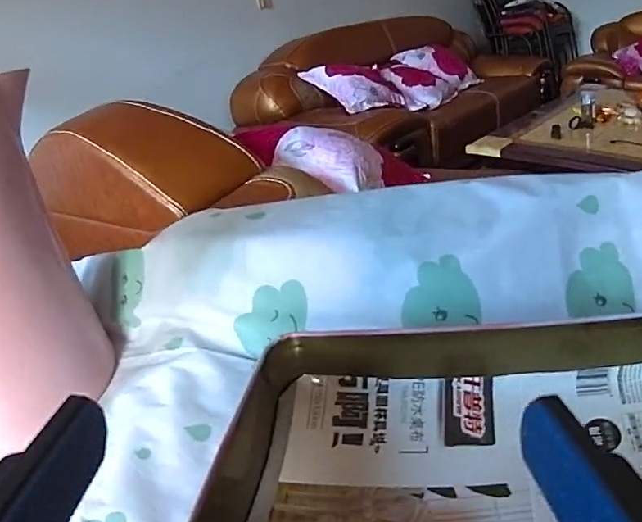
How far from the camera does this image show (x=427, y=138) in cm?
218.6

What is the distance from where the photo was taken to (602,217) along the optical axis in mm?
257

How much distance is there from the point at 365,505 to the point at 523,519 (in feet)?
0.208

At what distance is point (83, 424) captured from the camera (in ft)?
0.299

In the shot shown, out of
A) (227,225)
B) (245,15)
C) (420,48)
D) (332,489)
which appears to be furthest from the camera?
(420,48)

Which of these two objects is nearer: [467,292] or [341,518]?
[341,518]

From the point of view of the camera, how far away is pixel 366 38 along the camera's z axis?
9.197ft

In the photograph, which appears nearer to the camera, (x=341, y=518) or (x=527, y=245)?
(x=341, y=518)

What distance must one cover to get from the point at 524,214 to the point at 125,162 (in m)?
1.002

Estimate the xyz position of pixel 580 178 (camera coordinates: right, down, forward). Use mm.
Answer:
(158, -50, 274)

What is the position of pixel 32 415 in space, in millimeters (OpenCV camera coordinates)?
(-164, 89, 242)

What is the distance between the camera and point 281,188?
42.68 inches

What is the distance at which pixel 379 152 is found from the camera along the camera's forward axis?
145.2 cm

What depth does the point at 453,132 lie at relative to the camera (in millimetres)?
2276

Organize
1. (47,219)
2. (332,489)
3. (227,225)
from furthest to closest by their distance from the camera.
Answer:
(227,225)
(47,219)
(332,489)

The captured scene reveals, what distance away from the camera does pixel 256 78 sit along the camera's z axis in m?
2.489

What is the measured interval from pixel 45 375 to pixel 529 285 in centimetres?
27.5

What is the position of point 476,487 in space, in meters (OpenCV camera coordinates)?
(0.063, 0.091, 0.181)

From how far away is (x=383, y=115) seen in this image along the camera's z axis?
2.125m

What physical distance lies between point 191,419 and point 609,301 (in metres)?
0.233

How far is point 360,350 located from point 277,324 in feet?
0.255

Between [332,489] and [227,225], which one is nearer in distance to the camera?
[332,489]
